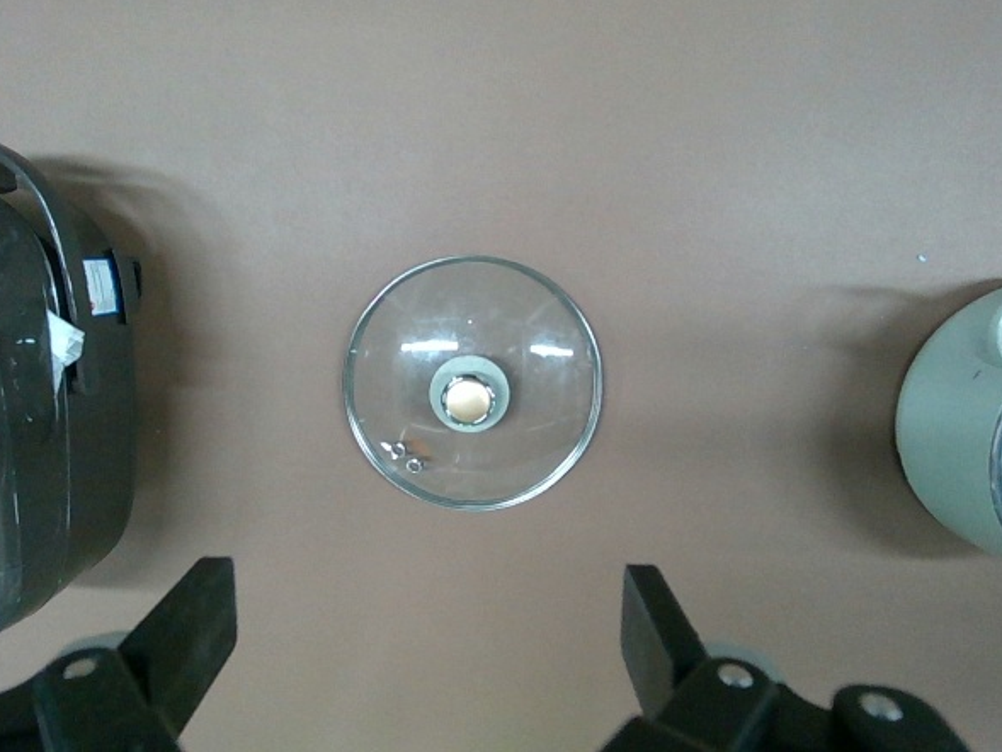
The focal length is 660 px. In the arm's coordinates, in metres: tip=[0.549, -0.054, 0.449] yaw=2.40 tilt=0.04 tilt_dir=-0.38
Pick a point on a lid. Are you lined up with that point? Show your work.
Lid: pixel (472, 361)
Where the gripper would land: (479, 373)
Gap right in the picture: about -0.007 m
Gap up in the picture: about 0.009 m
Picture right, in the arm's axes = (cos(yaw), sin(yaw)) = (cos(2.40), sin(2.40)) = (-0.737, 0.675)
Picture up, in the arm's axes = (-sin(yaw), cos(yaw)) = (-0.675, -0.737)
Move = gap right * picture right + gap up * picture up = -0.007 * (-0.737, 0.675) + 0.009 * (-0.675, -0.737) = (-0.001, -0.011) m
Goal = tip + move = (0.549, -0.054) + (-0.001, -0.011) = (0.548, -0.065) m
Distance to move = sqrt((-0.001)^2 + (-0.011)^2) = 0.011 m
Lined up (within 0.02 m)? 0.011 < 0.02, so yes
